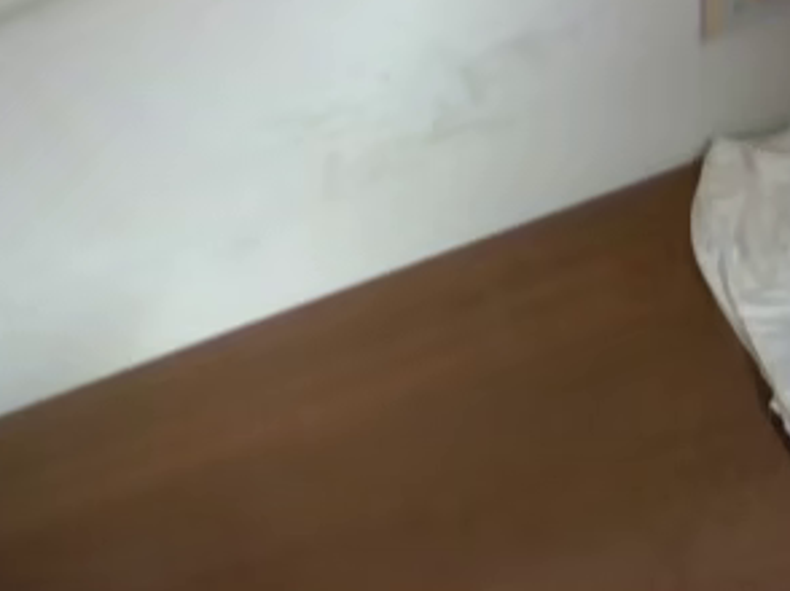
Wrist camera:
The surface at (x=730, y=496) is 0.0 centimetres above the table.
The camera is 61.2 centimetres above the table.
